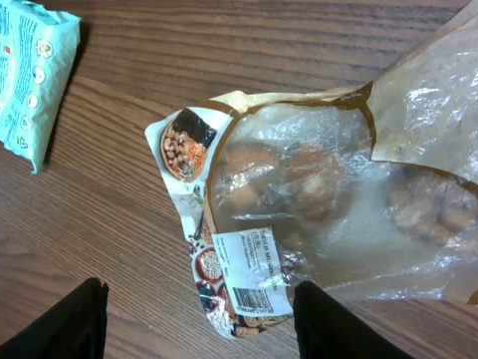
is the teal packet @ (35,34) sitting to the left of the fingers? Yes
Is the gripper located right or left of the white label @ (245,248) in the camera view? Left
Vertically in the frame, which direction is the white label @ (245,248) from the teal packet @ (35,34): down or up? Down
